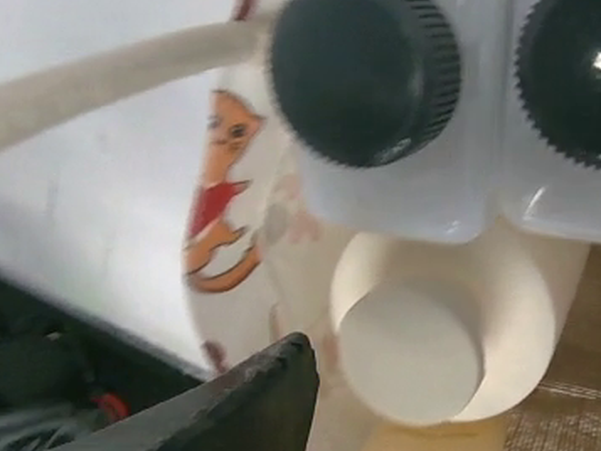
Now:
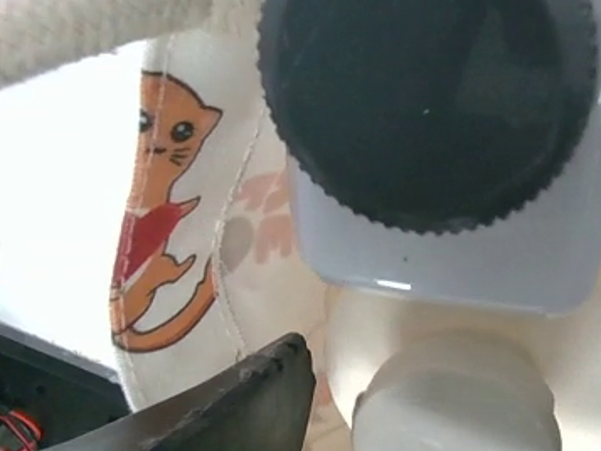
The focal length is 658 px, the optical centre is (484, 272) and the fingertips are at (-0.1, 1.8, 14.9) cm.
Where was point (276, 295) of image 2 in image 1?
[305, 270]
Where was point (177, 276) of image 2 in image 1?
[232, 241]
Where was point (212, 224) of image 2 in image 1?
[258, 205]
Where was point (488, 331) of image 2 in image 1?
[434, 270]
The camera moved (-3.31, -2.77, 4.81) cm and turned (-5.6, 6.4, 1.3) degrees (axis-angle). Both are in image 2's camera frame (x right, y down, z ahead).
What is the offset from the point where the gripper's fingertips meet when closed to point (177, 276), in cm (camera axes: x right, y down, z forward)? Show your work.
In image 1: (232, 241)
Lens distortion: small
With the camera's turn undone = (232, 241) rotated by (5.6, -6.4, -1.3) degrees = (139, 180)
Shift in y = 180 − 276 = -96 px
Pixels from centre = 180 − 272 = -92 px
Depth = (focal length × move down − pixels from centre × move ahead) / shift = (658 × (-2.77) − (-92) × 4.81) / (-96) = (-1822.66 − (-442.52)) / (-96) = -1380.14 / (-96) = 14.4 cm
Right of the camera = (x − centre x) × depth / focal length = (177 − 484) × 14.4 / 658 = -6.7 cm
Down from the camera = (y − centre y) × depth / focal length = (276 − 272) × 14.4 / 658 = 0.1 cm
Offset = (right, down, depth) − fingertips = (-6.7, 0.1, 14.4) − (-0.1, 1.8, 14.9) = (-6.6, -1.7, -0.5) cm
Would closing now pinch that exact spot? no
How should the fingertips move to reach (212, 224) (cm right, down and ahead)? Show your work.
In image 1: (258, 205)
Lens distortion: small
With the camera's turn undone = (258, 205) rotated by (5.6, -6.4, -1.3) degrees = (166, 141)
Shift in y = 141 − 224 = -83 px
Pixels from centre = 141 − 272 = -131 px
Depth = (focal length × move down − pixels from centre × move ahead) / shift = (658 × (-2.77) − (-131) × 4.81) / (-83) = (-1822.66 − (-630.11)) / (-83) = -1192.55 / (-83) = 14.4 cm
Right of the camera = (x − centre x) × depth / focal length = (212 − 484) × 14.4 / 658 = -6.0 cm
Down from the camera = (y − centre y) × depth / focal length = (224 − 272) × 14.4 / 658 = -1.1 cm
Offset = (right, down, depth) − fingertips = (-6.0, -1.1, 14.4) − (-0.1, 1.8, 14.9) = (-5.9, -2.9, -0.5) cm
Would closing now pinch that exact spot? no
